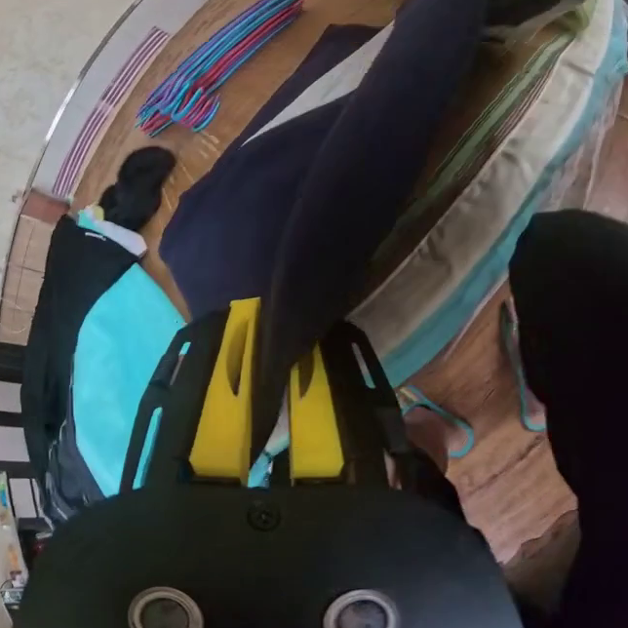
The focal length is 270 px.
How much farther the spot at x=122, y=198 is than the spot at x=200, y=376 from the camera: 10.9 inches.
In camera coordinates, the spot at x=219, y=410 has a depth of 2.9 inches.
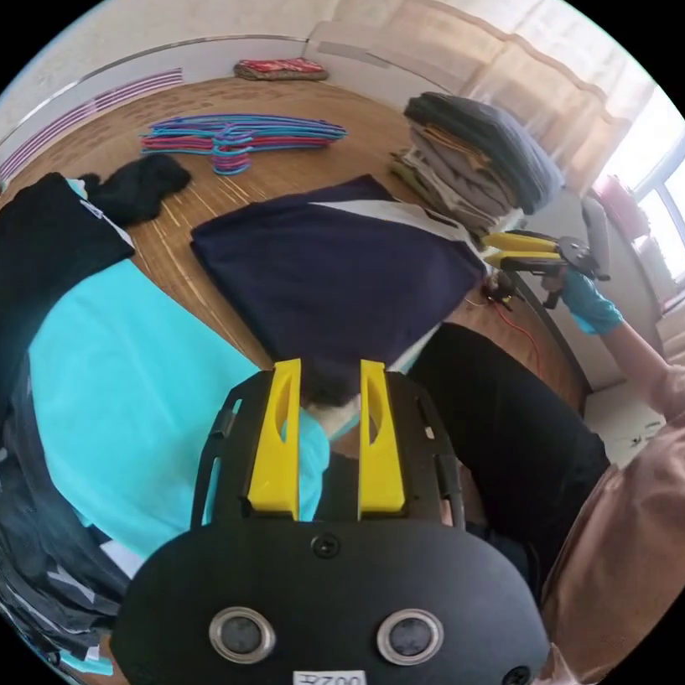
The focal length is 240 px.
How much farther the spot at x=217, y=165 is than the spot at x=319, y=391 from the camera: 4.1 inches.
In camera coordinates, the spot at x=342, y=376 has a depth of 9.1 inches.
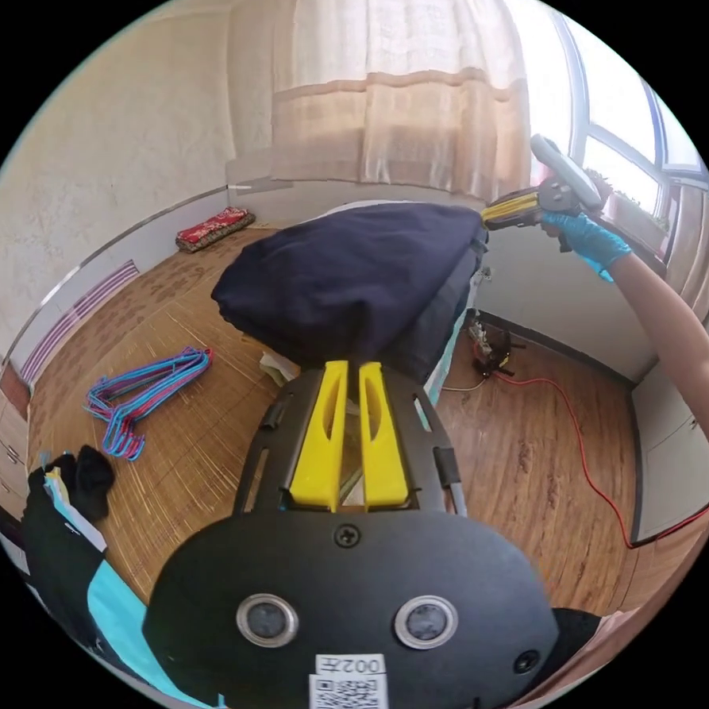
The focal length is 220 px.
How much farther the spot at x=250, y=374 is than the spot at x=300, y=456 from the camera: 16.2 inches.
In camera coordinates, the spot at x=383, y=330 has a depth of 7.7 inches.
